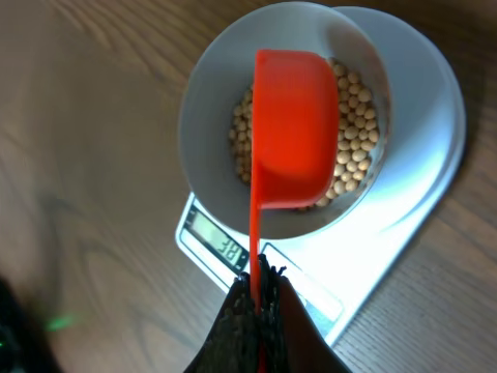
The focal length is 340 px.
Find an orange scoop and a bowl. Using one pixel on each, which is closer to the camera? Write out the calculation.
Orange scoop: pixel (294, 91), depth ≈ 10.1 cm
Bowl: pixel (294, 26), depth ≈ 17.1 cm
Compare the depths: 10.1 < 17.1
Answer: orange scoop
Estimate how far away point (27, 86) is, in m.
0.460
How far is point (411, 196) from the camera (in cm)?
17.8
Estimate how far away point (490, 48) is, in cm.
19.0
